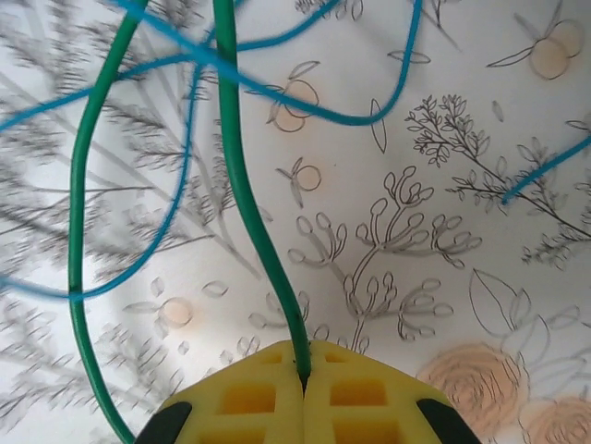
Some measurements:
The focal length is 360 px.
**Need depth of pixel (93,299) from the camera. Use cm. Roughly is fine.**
About 10 cm

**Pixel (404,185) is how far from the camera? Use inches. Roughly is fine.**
About 4 in

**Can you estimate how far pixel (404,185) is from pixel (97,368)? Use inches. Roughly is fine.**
About 4 in

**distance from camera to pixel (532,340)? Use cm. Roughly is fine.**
About 11 cm

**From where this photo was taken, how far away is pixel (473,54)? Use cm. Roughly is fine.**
About 9 cm

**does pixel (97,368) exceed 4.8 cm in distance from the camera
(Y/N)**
Y

